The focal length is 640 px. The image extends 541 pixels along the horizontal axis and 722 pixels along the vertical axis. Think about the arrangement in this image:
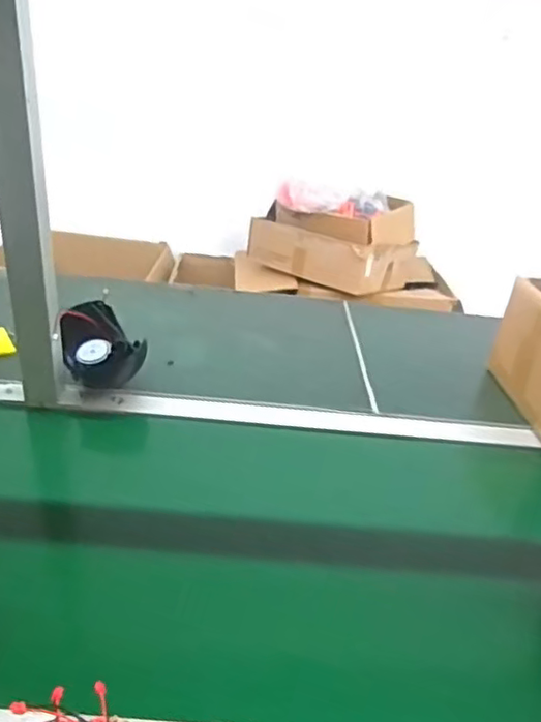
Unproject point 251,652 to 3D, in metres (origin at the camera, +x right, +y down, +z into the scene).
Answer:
(-0.026, 0.407, 0.838)

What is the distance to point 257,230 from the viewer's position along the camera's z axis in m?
2.16

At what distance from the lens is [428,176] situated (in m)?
2.45

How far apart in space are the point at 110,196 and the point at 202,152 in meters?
0.36

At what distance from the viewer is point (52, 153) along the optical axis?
2213mm

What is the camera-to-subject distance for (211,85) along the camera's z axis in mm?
2353

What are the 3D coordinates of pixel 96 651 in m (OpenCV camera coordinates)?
(-0.228, 0.380, 0.779)

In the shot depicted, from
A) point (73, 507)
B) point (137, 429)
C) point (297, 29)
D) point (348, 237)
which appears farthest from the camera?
point (297, 29)

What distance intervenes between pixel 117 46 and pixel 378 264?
42.27 inches

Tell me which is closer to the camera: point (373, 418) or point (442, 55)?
point (373, 418)

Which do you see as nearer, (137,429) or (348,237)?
(137,429)

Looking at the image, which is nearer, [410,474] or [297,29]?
[410,474]

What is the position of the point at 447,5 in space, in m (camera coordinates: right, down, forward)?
(0.537, -1.064, 2.247)

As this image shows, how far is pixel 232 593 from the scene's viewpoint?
85.2 cm

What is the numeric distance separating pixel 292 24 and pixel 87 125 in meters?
0.73

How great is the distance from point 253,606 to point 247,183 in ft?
6.25

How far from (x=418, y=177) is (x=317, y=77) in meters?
0.48

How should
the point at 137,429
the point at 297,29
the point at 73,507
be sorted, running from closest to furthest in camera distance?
the point at 73,507 < the point at 137,429 < the point at 297,29

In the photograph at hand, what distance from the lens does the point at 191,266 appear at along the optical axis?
2.26 metres

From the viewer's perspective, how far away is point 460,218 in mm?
2457

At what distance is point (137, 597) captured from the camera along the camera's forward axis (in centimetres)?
81.2

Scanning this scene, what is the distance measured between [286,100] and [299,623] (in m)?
1.99

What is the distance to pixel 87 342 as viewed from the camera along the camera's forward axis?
0.81 metres
